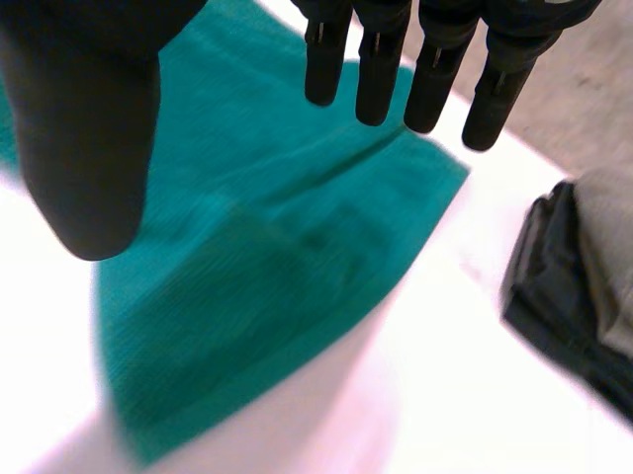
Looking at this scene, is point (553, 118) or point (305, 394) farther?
point (553, 118)

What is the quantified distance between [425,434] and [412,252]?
12.3cm

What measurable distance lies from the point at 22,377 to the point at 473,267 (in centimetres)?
29.0

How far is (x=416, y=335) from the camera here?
9.44 inches

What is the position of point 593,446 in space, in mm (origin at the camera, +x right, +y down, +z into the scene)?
(170, 129, 234)

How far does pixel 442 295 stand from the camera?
27.3 cm

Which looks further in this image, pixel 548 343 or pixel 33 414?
pixel 548 343

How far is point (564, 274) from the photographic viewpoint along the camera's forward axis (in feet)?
0.844

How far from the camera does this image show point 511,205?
41.7cm

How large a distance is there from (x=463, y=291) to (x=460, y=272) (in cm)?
2.0

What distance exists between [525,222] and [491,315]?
0.504ft

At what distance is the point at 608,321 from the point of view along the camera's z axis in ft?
0.750

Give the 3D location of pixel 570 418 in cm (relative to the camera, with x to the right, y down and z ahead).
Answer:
(16.1, 11.6, 24.2)

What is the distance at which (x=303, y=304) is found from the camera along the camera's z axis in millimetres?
218

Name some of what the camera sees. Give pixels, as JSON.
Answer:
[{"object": "towel", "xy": [268, 257]}]

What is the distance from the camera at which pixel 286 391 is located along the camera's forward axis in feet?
0.613

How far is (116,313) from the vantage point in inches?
7.08
